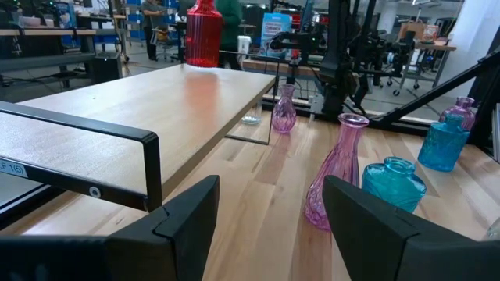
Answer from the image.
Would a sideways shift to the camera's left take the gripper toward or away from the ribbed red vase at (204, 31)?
Toward.
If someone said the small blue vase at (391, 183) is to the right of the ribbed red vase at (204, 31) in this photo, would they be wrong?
No.
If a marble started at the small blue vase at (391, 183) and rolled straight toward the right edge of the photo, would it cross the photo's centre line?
No.
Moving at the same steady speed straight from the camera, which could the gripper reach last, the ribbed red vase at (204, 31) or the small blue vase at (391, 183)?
The ribbed red vase.
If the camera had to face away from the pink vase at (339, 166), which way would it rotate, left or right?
Left.
